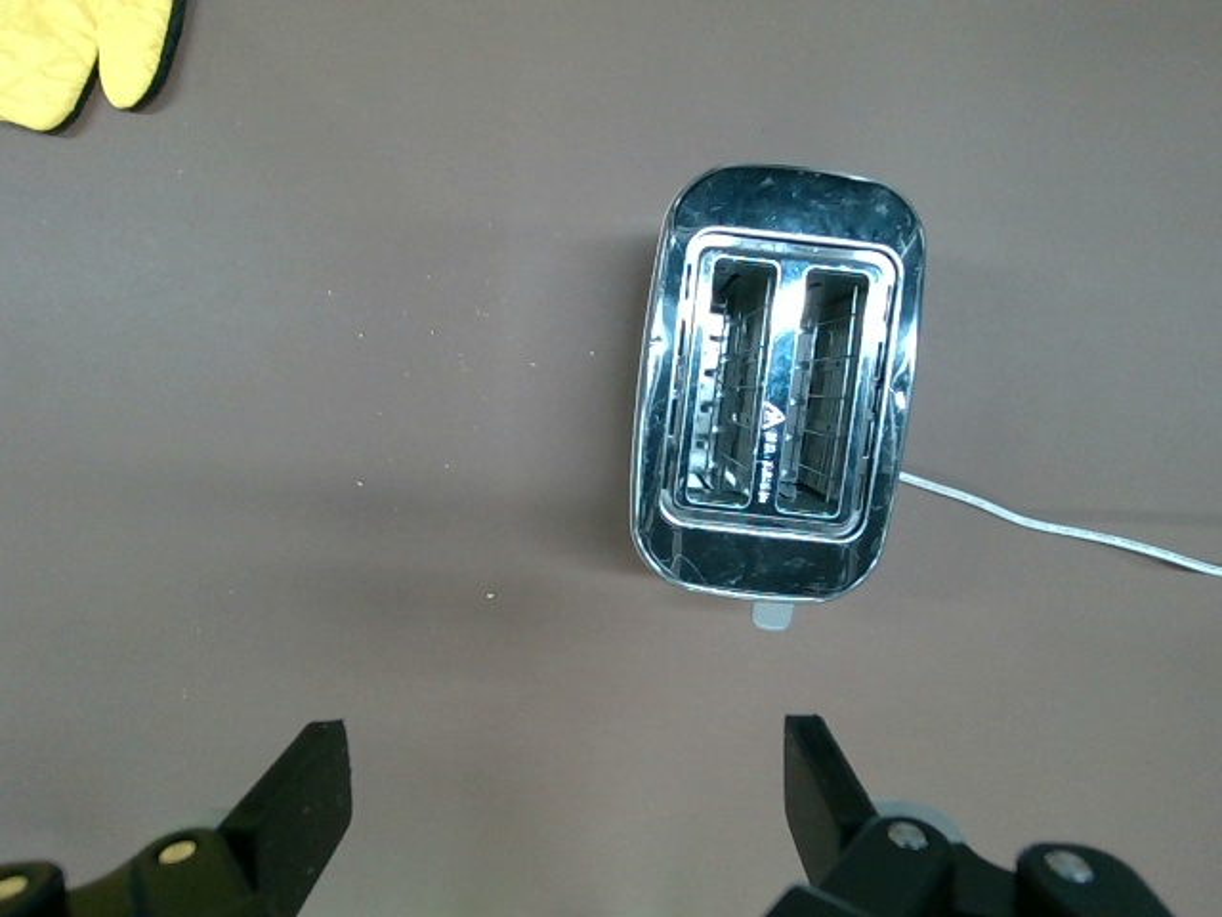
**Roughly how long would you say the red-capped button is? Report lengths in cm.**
red-capped button not visible

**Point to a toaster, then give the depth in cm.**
x=779, y=430, 42.4 cm

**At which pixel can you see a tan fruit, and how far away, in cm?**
not in the image

